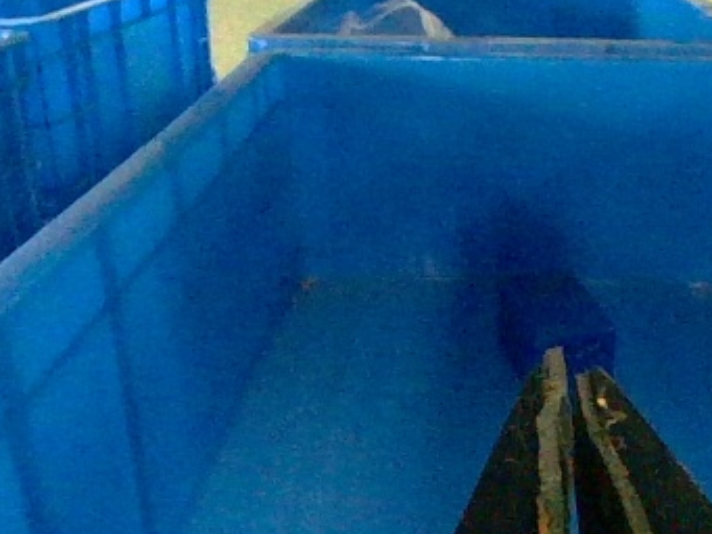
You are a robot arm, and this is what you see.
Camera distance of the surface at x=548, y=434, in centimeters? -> 8.4 cm, roughly.
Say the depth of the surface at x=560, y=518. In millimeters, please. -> 74 mm, roughly.
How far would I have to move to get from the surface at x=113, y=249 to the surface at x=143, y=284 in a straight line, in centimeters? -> 2.8 cm
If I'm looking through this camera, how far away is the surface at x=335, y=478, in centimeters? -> About 40.5 cm.
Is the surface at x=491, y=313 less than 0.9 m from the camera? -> yes
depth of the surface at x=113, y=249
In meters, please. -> The depth is 0.300 m.
